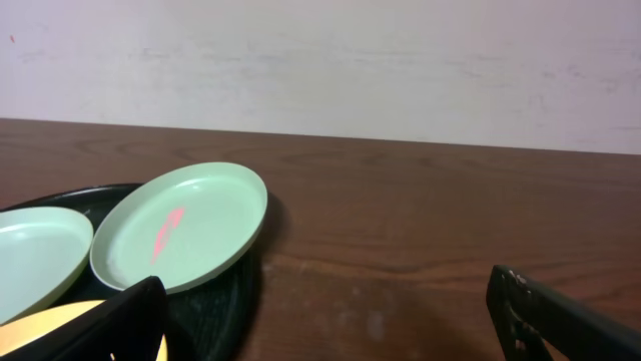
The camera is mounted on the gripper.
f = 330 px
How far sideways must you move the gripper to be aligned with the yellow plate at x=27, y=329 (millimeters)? 227 to the left
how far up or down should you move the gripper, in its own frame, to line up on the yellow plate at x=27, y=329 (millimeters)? 140 down
